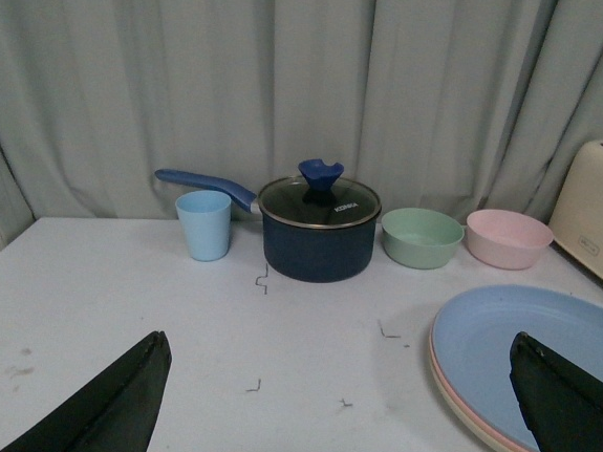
how far is the dark blue lidded saucepan near (321, 230) in front of gripper along the direction its pointing
No need to be exact.
Answer: about 370 mm
